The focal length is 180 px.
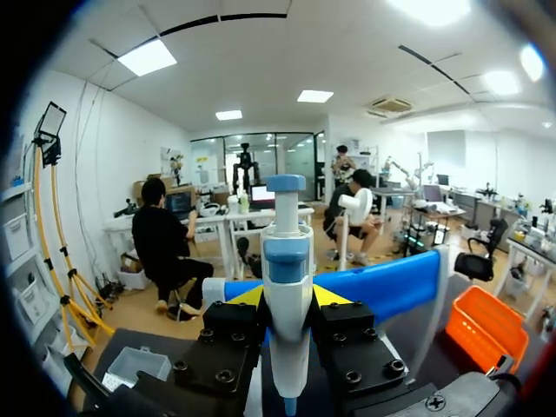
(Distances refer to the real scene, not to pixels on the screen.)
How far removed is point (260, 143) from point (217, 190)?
7.770 feet

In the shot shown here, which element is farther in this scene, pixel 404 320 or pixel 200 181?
pixel 200 181

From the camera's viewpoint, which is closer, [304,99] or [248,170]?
[248,170]

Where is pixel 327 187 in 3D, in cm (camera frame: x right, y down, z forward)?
(109.6, -81.0, 481.6)

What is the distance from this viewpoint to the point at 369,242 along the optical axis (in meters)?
1.905

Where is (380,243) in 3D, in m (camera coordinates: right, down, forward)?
(1.450, 0.405, 2.574)

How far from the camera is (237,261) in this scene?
1.719 metres

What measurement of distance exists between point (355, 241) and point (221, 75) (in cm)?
328.5

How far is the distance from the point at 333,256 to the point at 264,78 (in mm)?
2885

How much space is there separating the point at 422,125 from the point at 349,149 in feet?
7.962

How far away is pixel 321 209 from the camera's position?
4412mm

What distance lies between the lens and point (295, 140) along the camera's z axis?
552.9 cm

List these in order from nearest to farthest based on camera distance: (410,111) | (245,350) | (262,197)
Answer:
(245,350)
(262,197)
(410,111)

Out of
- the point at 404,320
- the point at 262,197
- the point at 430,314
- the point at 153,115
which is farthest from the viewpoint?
the point at 153,115

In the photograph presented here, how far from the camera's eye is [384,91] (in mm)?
2424

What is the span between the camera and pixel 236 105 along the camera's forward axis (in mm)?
3409

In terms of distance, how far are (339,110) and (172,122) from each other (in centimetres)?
417.7

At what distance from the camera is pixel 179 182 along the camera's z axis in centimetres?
388.5

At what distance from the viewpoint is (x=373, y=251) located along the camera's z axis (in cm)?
235.2

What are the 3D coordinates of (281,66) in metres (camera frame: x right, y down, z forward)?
(-0.071, -2.119, 1.945)

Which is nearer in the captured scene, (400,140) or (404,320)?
(404,320)

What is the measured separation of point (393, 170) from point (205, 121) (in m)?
5.083

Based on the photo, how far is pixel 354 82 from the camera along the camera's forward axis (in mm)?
2330
